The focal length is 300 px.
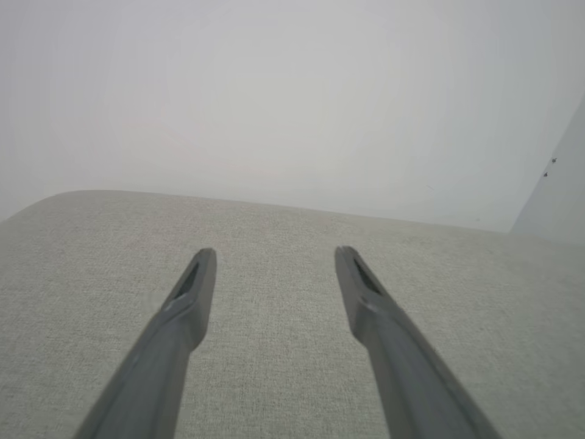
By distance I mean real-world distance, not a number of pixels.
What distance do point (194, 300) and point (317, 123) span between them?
600 mm

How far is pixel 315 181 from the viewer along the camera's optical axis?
69.8cm

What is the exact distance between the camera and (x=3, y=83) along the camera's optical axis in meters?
0.52

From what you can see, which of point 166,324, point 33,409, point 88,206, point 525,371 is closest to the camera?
point 166,324

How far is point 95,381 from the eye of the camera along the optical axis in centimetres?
20.8

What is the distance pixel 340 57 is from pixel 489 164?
449mm

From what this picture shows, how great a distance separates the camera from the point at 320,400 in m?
0.22

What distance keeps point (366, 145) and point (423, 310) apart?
17.24 inches

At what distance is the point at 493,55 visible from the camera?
606 mm

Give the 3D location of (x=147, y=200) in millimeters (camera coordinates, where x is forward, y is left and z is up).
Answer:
(472, 233, 30)

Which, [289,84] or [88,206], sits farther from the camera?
[289,84]

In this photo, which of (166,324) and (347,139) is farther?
(347,139)

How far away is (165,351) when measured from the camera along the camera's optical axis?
0.233 ft

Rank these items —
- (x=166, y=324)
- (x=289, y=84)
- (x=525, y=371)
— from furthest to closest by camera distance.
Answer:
(x=289, y=84), (x=525, y=371), (x=166, y=324)

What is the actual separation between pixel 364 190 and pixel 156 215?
47.7cm

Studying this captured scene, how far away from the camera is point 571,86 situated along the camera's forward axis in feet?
2.15

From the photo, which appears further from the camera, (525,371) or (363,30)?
(363,30)

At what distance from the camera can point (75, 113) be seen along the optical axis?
0.56 meters

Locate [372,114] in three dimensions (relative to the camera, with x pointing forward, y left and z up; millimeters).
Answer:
(638, -169, 223)

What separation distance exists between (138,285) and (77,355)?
0.08 metres

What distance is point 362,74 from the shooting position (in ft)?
1.95

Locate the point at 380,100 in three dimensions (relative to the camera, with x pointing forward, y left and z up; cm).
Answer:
(62.6, -18.3, 24.8)

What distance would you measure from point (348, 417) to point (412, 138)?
604 millimetres
